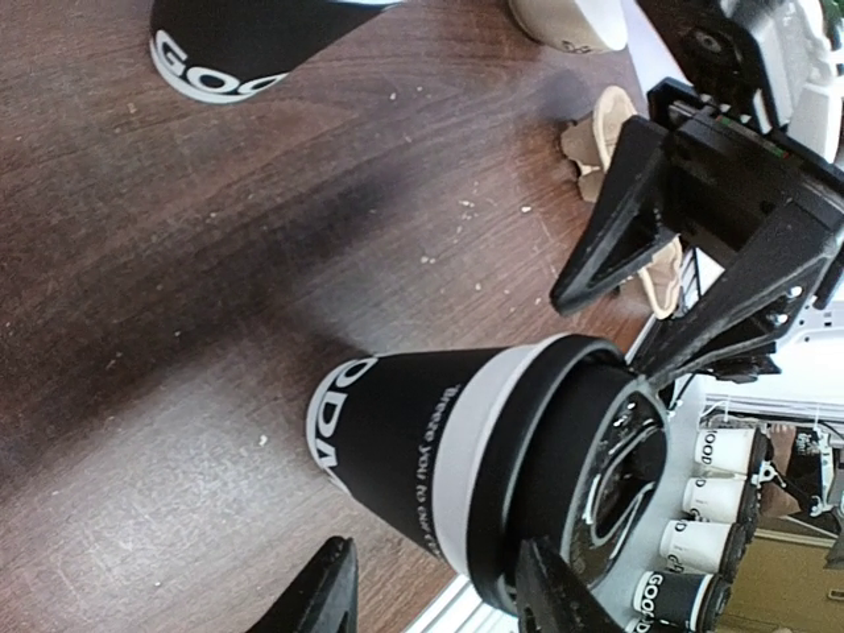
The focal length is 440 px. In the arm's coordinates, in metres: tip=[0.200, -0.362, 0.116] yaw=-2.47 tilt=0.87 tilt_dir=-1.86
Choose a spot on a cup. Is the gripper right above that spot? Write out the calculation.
Cup: at (582, 27)
Going straight down, the gripper lands at: (260, 461)
Gap right in the picture ≈ 0.178 m
Gap up in the picture ≈ 0.271 m
Picture right, in the arm's axes = (cos(yaw), sin(yaw)) = (cos(-2.47), sin(-2.47)) = (-0.783, -0.622)
Picture up, in the arm's axes = (-sin(yaw), cos(yaw)) = (0.622, -0.783)
Move = gap right × picture right + gap up × picture up = 0.178 × (-0.783, -0.622) + 0.271 × (0.622, -0.783) = (0.029, -0.323) m
Target = tip + move = (0.200, -0.362) + (0.029, -0.323) = (0.229, -0.685) m
Distance to move = √(0.029² + (-0.323)²) = 0.324 m
Lined up (within 0.02 m)? 0.324 ≥ 0.02, so no
